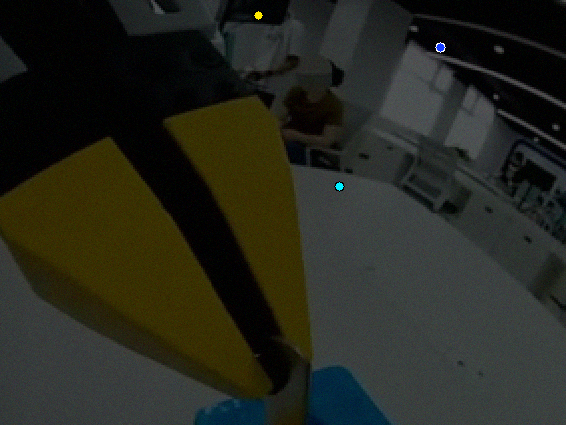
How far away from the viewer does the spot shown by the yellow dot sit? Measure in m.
The spot shown by the yellow dot appears at a camera distance of 1.70 m.

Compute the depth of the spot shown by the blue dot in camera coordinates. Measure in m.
The camera sees the spot shown by the blue dot at a depth of 4.46 m.

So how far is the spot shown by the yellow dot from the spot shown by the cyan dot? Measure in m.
The estimated distance from the spot shown by the cyan dot to the spot shown by the yellow dot is 1.34 m.

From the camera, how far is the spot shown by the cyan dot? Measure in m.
The distance between the lens and the spot shown by the cyan dot is 0.88 m.

